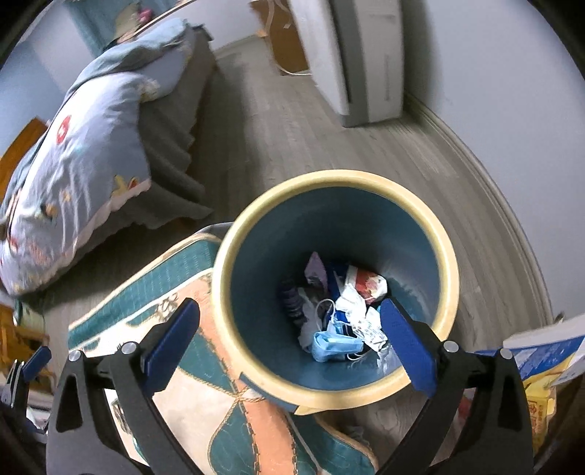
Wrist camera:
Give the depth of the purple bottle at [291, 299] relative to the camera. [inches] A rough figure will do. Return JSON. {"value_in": 15}
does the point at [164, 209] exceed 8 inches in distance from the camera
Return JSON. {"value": true}
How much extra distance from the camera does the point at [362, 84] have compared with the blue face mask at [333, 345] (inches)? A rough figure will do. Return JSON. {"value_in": 9}
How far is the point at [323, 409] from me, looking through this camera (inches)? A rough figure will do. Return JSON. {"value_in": 6}
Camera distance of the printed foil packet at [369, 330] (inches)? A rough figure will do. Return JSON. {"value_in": 12}
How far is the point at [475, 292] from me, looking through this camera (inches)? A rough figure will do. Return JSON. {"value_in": 14}
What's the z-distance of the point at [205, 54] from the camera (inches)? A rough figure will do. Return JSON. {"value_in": 42}
